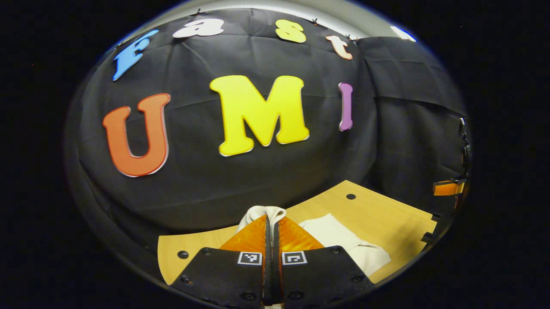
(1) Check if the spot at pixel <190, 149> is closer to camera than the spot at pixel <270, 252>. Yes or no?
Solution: No
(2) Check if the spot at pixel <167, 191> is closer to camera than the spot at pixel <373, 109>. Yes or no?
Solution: Yes
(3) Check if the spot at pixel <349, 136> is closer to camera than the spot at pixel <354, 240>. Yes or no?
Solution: No
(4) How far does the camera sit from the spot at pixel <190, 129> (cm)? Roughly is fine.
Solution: About 36 centimeters
